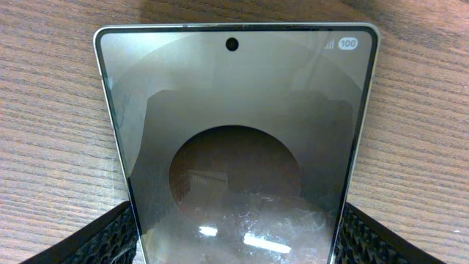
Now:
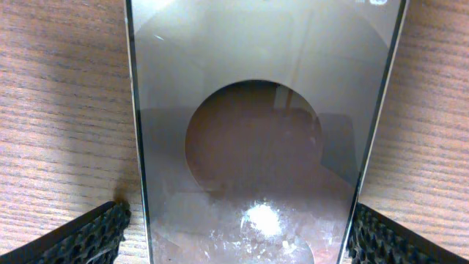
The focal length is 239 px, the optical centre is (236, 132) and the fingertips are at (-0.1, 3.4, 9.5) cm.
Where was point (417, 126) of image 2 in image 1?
[380, 146]
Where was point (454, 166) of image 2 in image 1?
[411, 180]
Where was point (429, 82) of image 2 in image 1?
[388, 111]
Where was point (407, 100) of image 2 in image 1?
[372, 124]
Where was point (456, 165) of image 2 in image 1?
[413, 179]
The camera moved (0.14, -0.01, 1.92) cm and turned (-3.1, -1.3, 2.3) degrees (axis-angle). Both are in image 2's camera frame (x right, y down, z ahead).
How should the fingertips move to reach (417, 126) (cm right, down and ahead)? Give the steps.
Match in image 1: (380, 146)
Lens distortion: small
Corrected for the turn = (380, 146) rotated by (3.1, 1.3, -2.3) degrees = (388, 127)
Parallax in x = 388 − 417 = -29 px
Pixels from centre = 388 − 236 = 152 px
Depth = (focal length × move right − pixels from centre × move ahead) / parallax = (239 × 0.14 − 152 × 1.92) / (-29) = (33.46 − 291.84) / (-29) = -258.38 / (-29) = 8.9 cm
Right of the camera = (x − centre x) × depth / focal length = (417 − 236) × 8.9 / 239 = 6.7 cm
Down from the camera = (y − centre y) × depth / focal length = (126 − 132) × 8.9 / 239 = -0.2 cm
Offset = (right, down, depth) − fingertips = (6.7, -0.2, 8.9) − (-0.1, 3.4, 9.5) = (6.8, -3.6, -0.6) cm
Between the fingers? no
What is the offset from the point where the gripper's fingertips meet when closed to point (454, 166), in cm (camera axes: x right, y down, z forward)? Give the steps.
Match in image 1: (411, 180)
Lens distortion: small
Corrected for the turn = (411, 180) rotated by (3.1, 1.3, -2.3) degrees = (419, 160)
Parallax in x = 419 − 454 = -35 px
Pixels from centre = 419 − 236 = 183 px
Depth = (focal length × move right − pixels from centre × move ahead) / parallax = (239 × 0.14 − 183 × 1.92) / (-35) = (33.46 − 351.36) / (-35) = -317.9 / (-35) = 9.1 cm
Right of the camera = (x − centre x) × depth / focal length = (454 − 236) × 9.1 / 239 = 8.3 cm
Down from the camera = (y − centre y) × depth / focal length = (166 − 132) × 9.1 / 239 = 1.3 cm
Offset = (right, down, depth) − fingertips = (8.3, 1.3, 9.1) − (-0.1, 3.4, 9.5) = (8.4, -2.1, -0.4) cm
Between the fingers? no
